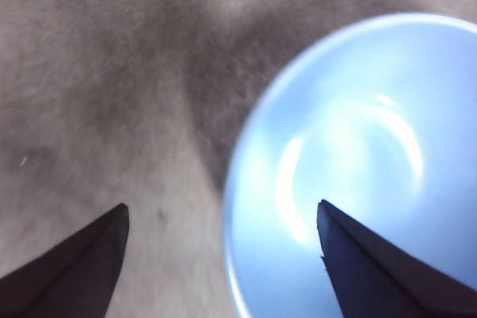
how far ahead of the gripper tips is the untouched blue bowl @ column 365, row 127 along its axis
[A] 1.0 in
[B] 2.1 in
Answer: B
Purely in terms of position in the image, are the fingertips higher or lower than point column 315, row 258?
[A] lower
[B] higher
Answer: B
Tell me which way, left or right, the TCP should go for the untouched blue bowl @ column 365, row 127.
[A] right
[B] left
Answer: A
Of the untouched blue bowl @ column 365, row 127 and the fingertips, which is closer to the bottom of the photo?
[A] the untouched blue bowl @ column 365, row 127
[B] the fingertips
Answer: B
